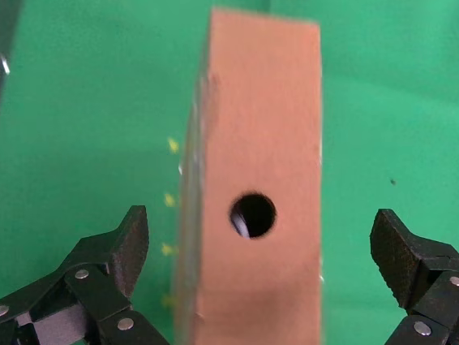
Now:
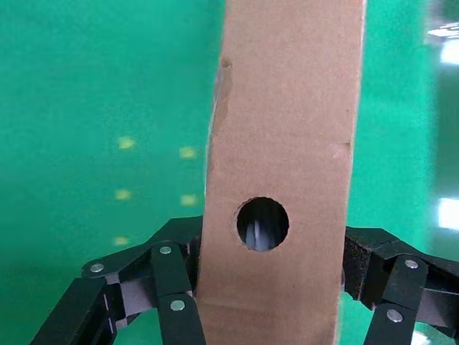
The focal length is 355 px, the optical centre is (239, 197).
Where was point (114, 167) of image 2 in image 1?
[159, 169]
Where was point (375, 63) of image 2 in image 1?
[429, 61]
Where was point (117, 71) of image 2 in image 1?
[162, 70]
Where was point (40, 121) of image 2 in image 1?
[84, 121]
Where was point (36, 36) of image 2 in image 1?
[81, 34]
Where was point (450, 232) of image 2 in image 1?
out of view
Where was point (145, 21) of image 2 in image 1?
[191, 19]
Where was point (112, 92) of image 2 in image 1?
[157, 92]
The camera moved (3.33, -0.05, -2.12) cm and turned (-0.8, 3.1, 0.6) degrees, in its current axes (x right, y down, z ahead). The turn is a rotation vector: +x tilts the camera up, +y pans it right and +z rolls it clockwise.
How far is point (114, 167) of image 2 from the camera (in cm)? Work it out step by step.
Match in image 1: (159, 169)
Lens distortion: small
Without the rotation = (159, 169) rotated by (0.8, -3.1, -0.6) degrees = (138, 165)
Parallax in x = 138 - 114 = 24 px
Pixels from centre = 138 - 239 = -101 px
Depth = (focal length · move right - pixels from centre · move ahead) / parallax = (355 · 3.33 - (-101) · (-2.12)) / 24 = (1182.15 - 214.12) / 24 = 968.03 / 24 = 40.3 cm
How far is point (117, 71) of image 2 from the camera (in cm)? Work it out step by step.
Match in image 1: (162, 70)
Lens distortion: small
Without the rotation = (162, 70) rotated by (0.8, -3.1, -0.6) degrees = (140, 64)
Parallax in x = 140 - 117 = 23 px
Pixels from centre = 140 - 239 = -99 px
Depth = (focal length · move right - pixels from centre · move ahead) / parallax = (355 · 3.33 - (-99) · (-2.12)) / 23 = (1182.15 - 209.88) / 23 = 972.27 / 23 = 42.3 cm
